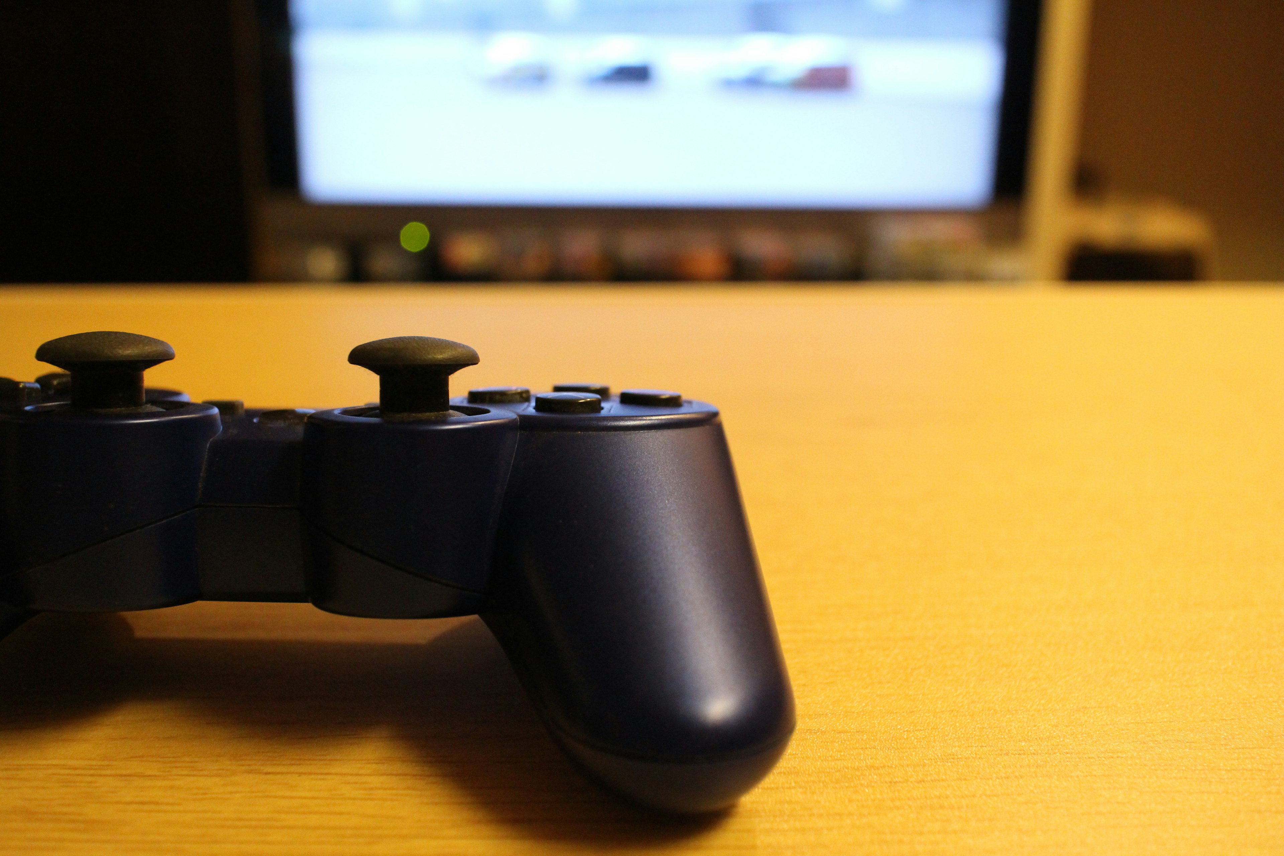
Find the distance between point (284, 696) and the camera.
0.208 m
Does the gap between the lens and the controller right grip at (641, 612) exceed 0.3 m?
no
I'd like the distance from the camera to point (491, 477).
0.201 m
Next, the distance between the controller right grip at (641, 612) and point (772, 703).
0.024 m
